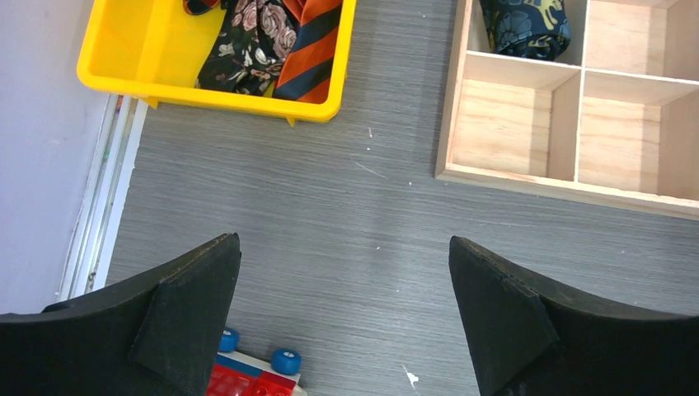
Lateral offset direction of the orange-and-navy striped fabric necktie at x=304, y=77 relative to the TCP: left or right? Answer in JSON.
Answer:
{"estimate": "left"}
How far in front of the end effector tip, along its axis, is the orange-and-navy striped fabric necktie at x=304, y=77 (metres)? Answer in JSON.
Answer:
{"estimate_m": 0.235}
